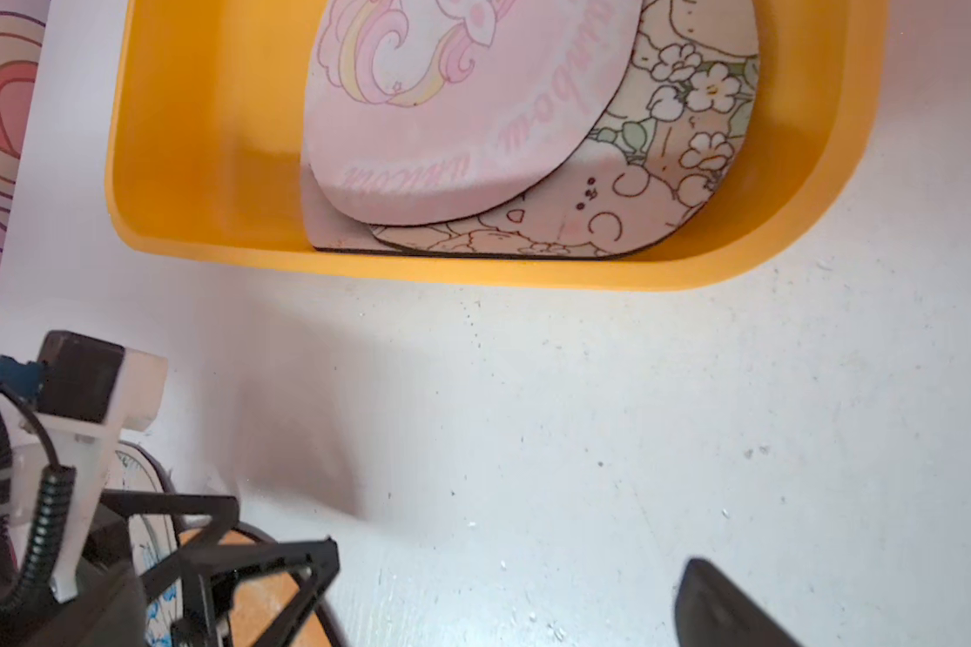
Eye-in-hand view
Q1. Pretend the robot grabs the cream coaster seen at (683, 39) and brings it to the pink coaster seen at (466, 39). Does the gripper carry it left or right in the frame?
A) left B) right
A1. A

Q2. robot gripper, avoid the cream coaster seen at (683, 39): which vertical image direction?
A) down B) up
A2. A

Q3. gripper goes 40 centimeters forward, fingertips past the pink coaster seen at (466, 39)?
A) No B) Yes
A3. B

